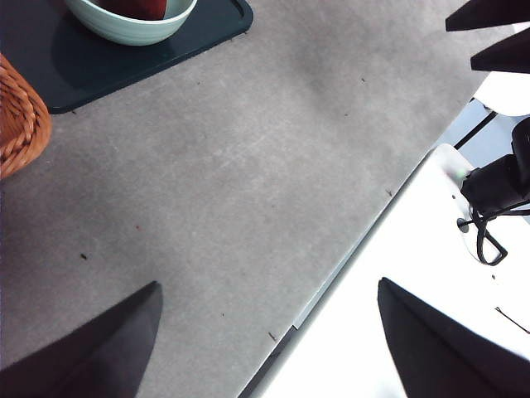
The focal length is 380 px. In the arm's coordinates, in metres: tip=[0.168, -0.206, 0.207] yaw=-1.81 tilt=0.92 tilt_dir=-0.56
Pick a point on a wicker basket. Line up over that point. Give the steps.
Wicker basket: at (25, 116)
Going straight down, the gripper lands at: (176, 354)
Gap right in the image: about -0.119 m
Gap up in the image: about 0.125 m
Image right, in the arm's axes = (cos(yaw), sin(yaw)) = (cos(-1.81), sin(-1.81)) = (-0.237, -0.972)
Image up, in the arm's axes = (-sin(yaw), cos(yaw)) = (0.972, -0.237)
Move = gap right * image right + gap up * image up = -0.119 * (-0.237, -0.972) + 0.125 * (0.972, -0.237) = (0.150, 0.086) m
Goal = tip + move = (0.168, -0.206) + (0.150, 0.086) = (0.318, -0.120) m
Length of the move = sqrt(0.150^2 + 0.086^2) = 0.173 m
Already lined up (within 0.02 m)? 0.173 >= 0.02, so no
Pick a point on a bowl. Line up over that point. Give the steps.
Bowl: at (120, 29)
Going straight down, the gripper lands at: (176, 354)
Gap right in the image: about -0.083 m
Gap up in the image: about 0.239 m
Image right, in the arm's axes = (cos(yaw), sin(yaw)) = (cos(-1.81), sin(-1.81)) = (-0.237, -0.972)
Image up, in the arm's axes = (-sin(yaw), cos(yaw)) = (0.972, -0.237)
Move = gap right * image right + gap up * image up = -0.083 * (-0.237, -0.972) + 0.239 * (0.972, -0.237) = (0.252, 0.024) m
Goal = tip + move = (0.168, -0.206) + (0.252, 0.024) = (0.420, -0.182) m
Length of the move = sqrt(0.252^2 + 0.024^2) = 0.253 m
Already lined up (within 0.02 m)? 0.253 >= 0.02, so no
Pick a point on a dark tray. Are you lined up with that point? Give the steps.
Dark tray: at (72, 66)
Going straight down, the gripper lands at: (176, 354)
Gap right in the image: about -0.116 m
Gap up in the image: about 0.220 m
Image right, in the arm's axes = (cos(yaw), sin(yaw)) = (cos(-1.81), sin(-1.81)) = (-0.237, -0.972)
Image up, in the arm's axes = (-sin(yaw), cos(yaw)) = (0.972, -0.237)
Move = gap right * image right + gap up * image up = -0.116 * (-0.237, -0.972) + 0.220 * (0.972, -0.237) = (0.241, 0.061) m
Goal = tip + move = (0.168, -0.206) + (0.241, 0.061) = (0.409, -0.145) m
Length of the move = sqrt(0.241^2 + 0.061^2) = 0.249 m
Lined up (within 0.02 m)? 0.249 >= 0.02, so no
